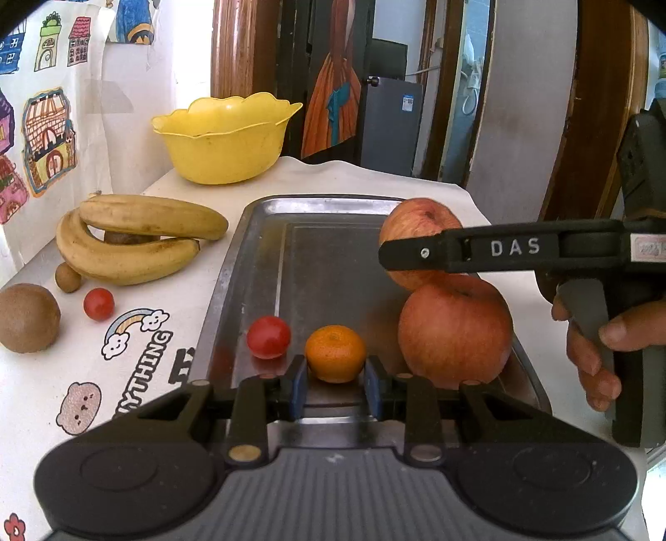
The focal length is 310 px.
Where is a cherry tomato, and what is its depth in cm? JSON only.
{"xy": [269, 337], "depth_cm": 16.8}
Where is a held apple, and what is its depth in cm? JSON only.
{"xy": [416, 225], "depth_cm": 18.2}
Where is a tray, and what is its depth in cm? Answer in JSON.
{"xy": [258, 250], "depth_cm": 26.9}
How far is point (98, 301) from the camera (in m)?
0.175
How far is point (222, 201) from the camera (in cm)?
35.4
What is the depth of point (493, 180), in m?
1.228
